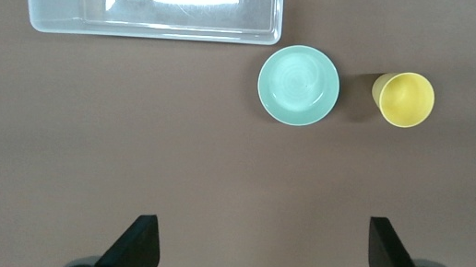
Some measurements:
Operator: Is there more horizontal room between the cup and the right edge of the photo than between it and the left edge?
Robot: no
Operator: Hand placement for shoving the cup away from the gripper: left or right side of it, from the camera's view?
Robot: left
